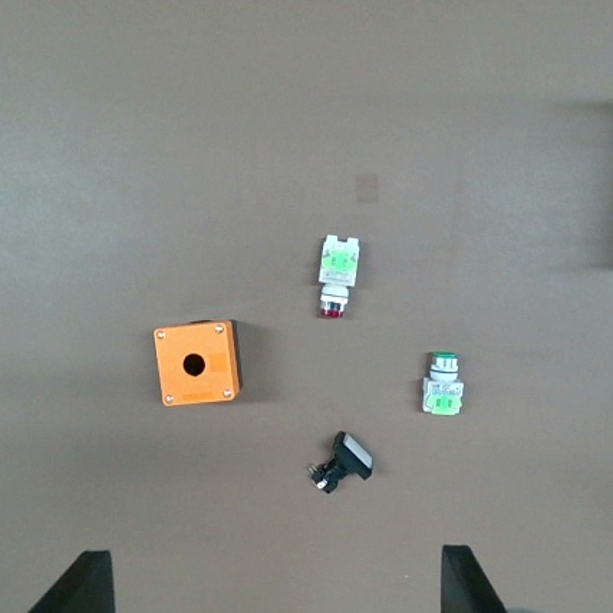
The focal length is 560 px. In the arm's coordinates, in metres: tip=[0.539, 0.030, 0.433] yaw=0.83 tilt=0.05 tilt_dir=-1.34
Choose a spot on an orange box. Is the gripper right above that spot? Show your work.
Orange box: pixel (194, 352)
Going straight down, the gripper lands at: (318, 356)
Offset right in the image: about -0.118 m
Offset up in the image: about 0.014 m
Image right, in the arm's axes = (cos(yaw), sin(yaw)) = (cos(0.83), sin(0.83)) = (0.675, 0.738)
Image up, in the arm's axes = (-sin(yaw), cos(yaw)) = (-0.738, 0.675)
Move = offset right * image right + offset up * image up = -0.118 * (0.675, 0.738) + 0.014 * (-0.738, 0.675) = (-0.090, -0.078) m
Goal = tip + move = (0.539, 0.030) + (-0.090, -0.078) = (0.449, -0.048) m
Length of the move = sqrt((-0.090)^2 + (-0.078)^2) = 0.119 m
Lined up (within 0.02 m)? 0.119 >= 0.02, so no
